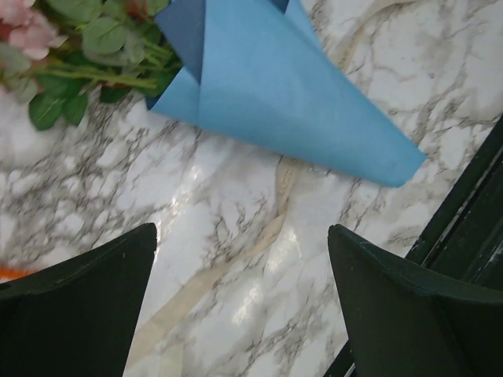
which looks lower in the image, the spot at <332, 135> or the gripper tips the gripper tips
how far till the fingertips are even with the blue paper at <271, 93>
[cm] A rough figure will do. 18 cm
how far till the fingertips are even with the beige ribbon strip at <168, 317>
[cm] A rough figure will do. 4 cm
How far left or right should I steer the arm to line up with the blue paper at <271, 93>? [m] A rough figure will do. right 0.02 m
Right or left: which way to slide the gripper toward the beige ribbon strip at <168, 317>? left
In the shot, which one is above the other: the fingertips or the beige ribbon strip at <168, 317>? the fingertips
